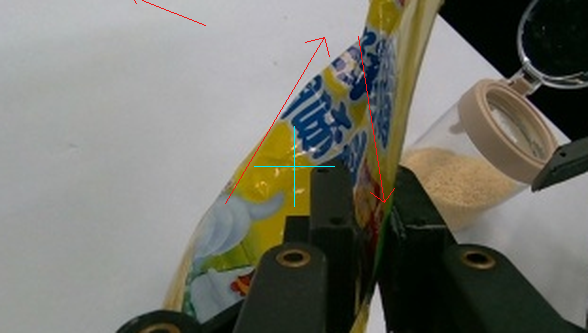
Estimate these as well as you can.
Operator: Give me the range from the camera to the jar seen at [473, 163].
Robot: 10.6 inches, roughly.
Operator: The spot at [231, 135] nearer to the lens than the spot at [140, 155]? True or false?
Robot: False.
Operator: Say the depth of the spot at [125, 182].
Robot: Roughly 8.7 inches from the viewpoint.
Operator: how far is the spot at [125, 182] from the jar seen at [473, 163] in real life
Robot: ~8.4 inches
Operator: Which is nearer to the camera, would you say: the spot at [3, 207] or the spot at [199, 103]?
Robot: The closer one is the spot at [3, 207].
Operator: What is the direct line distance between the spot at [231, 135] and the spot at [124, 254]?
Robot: Estimated: 4.2 inches.
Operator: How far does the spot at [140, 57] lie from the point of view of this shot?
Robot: I'd estimate 10.9 inches.
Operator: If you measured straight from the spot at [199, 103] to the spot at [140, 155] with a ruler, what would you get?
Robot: Close to 2.4 inches.
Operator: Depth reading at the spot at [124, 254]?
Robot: About 7.9 inches from the camera.
